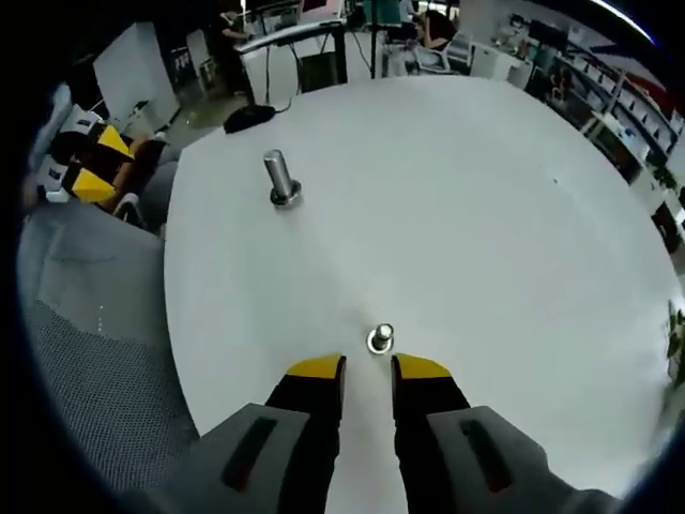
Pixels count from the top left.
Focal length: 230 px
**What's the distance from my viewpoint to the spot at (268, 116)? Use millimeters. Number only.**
353

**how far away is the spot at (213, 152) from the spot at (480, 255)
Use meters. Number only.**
0.453

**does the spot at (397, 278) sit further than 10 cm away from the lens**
yes

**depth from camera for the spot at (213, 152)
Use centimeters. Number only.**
32.3

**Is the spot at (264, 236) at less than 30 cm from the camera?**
yes

